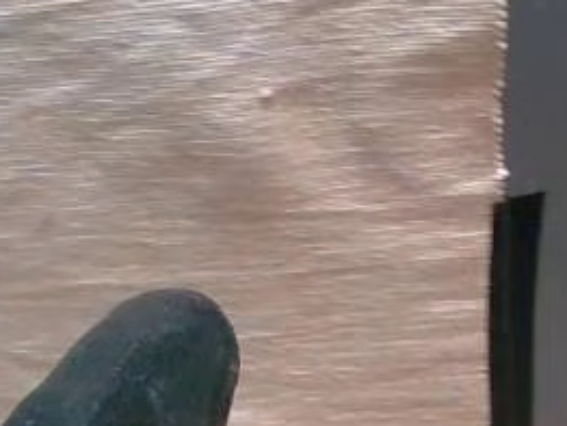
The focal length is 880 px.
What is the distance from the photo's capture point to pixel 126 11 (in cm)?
27.1

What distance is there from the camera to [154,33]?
272mm

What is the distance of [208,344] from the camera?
9.7 cm

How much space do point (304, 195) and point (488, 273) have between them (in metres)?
0.067

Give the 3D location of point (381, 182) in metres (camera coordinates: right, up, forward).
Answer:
(0.032, 0.010, 0.281)

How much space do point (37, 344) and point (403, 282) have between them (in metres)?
0.132

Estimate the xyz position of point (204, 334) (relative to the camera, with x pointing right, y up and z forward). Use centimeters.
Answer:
(-0.8, -1.3, 9.7)

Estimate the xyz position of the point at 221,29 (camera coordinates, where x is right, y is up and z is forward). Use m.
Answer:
(-0.017, 0.054, 0.268)

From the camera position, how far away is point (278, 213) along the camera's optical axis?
11.41 inches

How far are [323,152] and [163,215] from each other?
5.8 cm

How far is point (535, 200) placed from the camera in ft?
0.913

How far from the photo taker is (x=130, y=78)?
0.279m

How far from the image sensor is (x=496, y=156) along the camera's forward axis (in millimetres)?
273

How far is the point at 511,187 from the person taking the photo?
277 mm

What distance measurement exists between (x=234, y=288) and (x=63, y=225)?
0.193 ft

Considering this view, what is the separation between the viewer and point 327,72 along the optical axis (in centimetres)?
26.9

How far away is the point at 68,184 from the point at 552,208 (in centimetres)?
15.7
